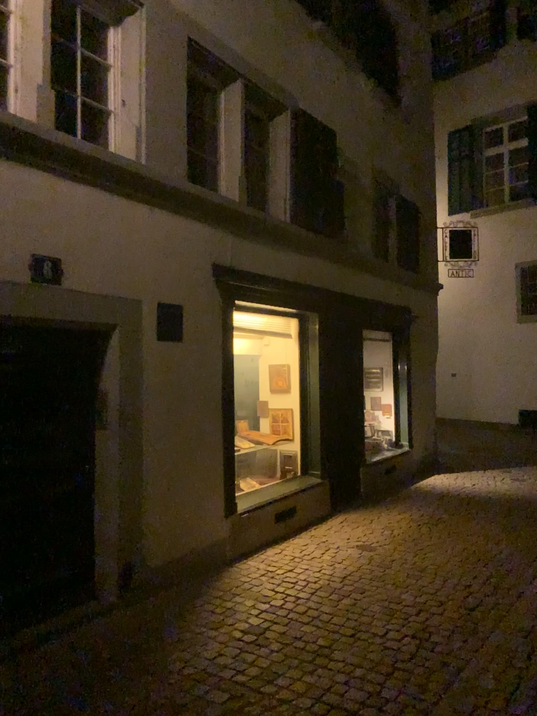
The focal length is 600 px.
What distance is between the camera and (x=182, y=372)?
464 centimetres

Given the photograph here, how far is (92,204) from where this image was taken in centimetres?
387

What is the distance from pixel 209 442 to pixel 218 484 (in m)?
0.35

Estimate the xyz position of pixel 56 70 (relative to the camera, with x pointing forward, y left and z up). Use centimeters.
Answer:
(367, 129, 171)

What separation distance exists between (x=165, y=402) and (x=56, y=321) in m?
1.11

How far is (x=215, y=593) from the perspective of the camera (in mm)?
4207

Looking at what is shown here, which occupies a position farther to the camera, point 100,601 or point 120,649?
point 100,601

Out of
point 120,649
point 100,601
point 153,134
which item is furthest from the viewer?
point 153,134

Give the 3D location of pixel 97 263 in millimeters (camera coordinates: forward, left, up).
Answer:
(3898, 1101, 567)

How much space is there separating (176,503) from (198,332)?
4.36ft

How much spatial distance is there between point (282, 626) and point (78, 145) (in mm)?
3246

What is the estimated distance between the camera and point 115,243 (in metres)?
4.03

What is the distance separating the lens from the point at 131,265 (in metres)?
4.16

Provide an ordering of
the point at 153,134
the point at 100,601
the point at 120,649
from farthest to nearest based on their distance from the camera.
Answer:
1. the point at 153,134
2. the point at 100,601
3. the point at 120,649

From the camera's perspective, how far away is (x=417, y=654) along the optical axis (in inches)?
135

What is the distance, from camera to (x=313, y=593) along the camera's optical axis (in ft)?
13.9

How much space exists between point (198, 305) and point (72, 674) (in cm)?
268

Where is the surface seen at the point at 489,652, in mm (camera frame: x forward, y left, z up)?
(3479, -1288, -1748)

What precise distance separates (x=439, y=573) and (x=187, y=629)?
2.07 m

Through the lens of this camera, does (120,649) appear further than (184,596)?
No

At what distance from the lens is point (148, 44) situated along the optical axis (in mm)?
4355

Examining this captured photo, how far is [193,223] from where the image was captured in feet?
15.5
